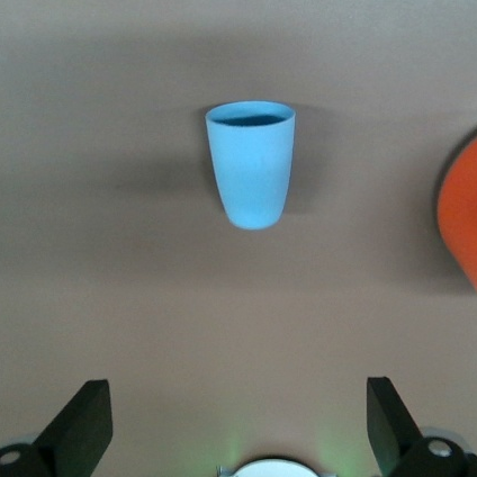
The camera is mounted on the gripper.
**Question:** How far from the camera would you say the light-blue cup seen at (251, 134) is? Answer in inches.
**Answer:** Approx. 14.0in.

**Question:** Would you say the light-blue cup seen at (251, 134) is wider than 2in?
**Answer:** Yes.

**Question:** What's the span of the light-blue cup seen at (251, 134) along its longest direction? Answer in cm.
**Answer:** Approx. 12.0cm.

